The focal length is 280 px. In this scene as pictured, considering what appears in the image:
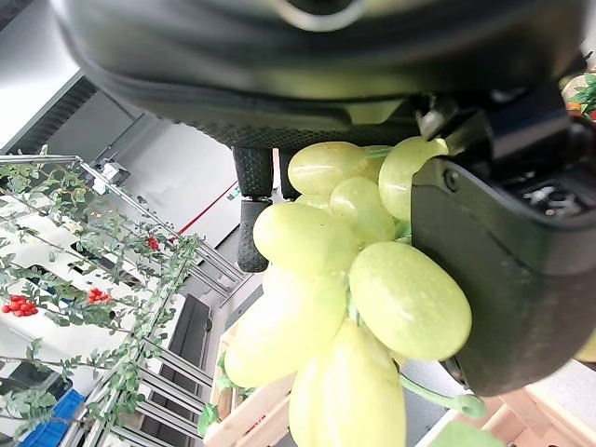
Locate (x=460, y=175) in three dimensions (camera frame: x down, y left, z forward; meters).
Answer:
(-0.012, -0.032, 0.062)

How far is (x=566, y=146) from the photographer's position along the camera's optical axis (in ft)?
0.198

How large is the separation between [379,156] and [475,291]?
2.00 inches

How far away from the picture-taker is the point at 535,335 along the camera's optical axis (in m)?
0.063

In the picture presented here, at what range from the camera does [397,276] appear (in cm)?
7.0

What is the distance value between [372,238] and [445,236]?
2.3cm

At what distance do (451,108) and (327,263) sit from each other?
0.159ft

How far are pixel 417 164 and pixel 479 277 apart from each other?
0.034 meters

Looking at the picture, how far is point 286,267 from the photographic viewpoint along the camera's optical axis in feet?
0.280

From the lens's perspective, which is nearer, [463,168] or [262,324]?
[463,168]

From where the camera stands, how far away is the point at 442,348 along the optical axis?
68 mm

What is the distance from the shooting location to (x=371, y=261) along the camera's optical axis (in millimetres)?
75

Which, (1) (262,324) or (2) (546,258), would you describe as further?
(1) (262,324)

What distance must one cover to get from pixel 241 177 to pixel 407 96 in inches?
3.04

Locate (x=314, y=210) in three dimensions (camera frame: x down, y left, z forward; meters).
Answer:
(-0.007, 0.000, 0.086)

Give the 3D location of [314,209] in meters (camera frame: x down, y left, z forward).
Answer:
(-0.007, 0.000, 0.087)

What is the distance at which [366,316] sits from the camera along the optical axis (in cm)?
7.3

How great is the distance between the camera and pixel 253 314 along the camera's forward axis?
86 millimetres

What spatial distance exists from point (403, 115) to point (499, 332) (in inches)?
2.38

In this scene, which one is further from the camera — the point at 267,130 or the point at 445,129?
the point at 267,130

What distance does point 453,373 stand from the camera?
89 mm
